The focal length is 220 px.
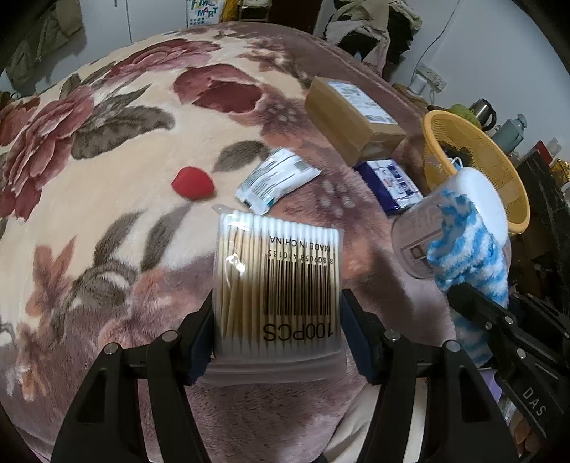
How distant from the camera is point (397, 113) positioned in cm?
40.6

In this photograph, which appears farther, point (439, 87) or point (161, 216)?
point (439, 87)

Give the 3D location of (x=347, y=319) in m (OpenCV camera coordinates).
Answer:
(0.030, 0.039, 0.098)

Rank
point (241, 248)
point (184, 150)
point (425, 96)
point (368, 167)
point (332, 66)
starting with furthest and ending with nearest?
1. point (425, 96)
2. point (332, 66)
3. point (368, 167)
4. point (184, 150)
5. point (241, 248)

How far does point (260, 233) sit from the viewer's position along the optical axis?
104mm

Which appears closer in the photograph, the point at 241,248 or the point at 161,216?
the point at 241,248

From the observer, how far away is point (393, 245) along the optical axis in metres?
0.27

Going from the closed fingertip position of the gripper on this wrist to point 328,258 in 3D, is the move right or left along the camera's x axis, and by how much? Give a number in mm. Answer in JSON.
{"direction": "right", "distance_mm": 24}

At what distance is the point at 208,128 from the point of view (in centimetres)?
29.6

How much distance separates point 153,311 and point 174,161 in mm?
198

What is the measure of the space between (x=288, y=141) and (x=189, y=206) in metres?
0.17

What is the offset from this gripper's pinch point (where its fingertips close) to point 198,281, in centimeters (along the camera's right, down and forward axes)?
(-9.4, 1.3, 9.3)

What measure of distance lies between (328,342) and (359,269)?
158mm

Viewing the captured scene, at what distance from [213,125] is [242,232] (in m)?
0.28

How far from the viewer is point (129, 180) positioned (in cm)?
24.7

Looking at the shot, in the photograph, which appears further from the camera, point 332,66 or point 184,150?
point 332,66

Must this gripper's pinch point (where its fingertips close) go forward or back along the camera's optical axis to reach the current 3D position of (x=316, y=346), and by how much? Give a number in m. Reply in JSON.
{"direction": "back", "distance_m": 0.033}

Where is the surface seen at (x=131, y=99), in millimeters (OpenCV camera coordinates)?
(-339, -307, 326)

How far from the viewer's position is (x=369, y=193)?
0.30m

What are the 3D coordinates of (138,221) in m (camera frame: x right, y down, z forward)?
(-0.178, -0.019, 0.224)

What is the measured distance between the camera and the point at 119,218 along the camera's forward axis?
22.0 cm

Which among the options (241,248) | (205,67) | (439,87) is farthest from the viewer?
(439,87)

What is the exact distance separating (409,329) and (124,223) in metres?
0.38

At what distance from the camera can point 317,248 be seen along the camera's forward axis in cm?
11.3

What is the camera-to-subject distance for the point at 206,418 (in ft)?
0.50

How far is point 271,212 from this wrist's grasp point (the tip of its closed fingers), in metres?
0.15

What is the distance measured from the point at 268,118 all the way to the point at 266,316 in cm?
33.8
